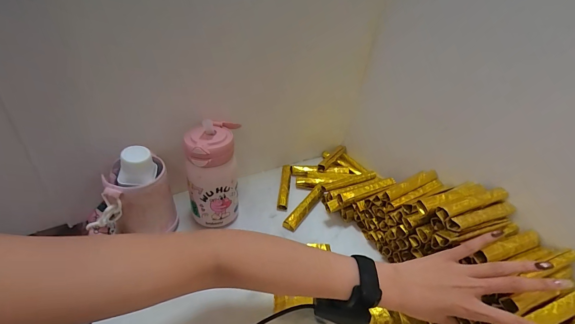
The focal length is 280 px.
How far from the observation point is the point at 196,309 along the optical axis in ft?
1.273

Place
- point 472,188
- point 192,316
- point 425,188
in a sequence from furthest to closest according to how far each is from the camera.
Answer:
1. point 425,188
2. point 472,188
3. point 192,316

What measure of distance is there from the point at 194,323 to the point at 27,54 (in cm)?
38.1

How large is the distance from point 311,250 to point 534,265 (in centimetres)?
25.1

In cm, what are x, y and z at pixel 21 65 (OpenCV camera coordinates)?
(-31.1, -11.2, 33.1)

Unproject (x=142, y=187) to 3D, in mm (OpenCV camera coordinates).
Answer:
(-209, 37, 406)

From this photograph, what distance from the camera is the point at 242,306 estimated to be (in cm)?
39.9

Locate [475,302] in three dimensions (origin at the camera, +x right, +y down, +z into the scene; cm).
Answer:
(21.6, 16.1, 32.5)

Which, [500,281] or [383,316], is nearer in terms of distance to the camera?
[500,281]

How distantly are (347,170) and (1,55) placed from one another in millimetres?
594

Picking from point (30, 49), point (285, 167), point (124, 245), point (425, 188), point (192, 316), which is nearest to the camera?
point (124, 245)

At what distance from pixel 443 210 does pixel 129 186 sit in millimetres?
438

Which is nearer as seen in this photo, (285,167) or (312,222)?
(312,222)

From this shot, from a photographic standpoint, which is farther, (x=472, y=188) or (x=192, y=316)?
(x=472, y=188)

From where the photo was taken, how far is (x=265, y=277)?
1.032ft

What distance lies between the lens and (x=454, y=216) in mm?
382

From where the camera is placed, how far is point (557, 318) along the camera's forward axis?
342 mm

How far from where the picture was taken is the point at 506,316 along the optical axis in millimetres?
314

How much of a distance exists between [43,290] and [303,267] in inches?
9.09

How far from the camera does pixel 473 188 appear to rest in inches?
17.33

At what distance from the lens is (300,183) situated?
618 millimetres

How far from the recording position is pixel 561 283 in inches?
12.21

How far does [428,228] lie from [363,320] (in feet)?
0.530
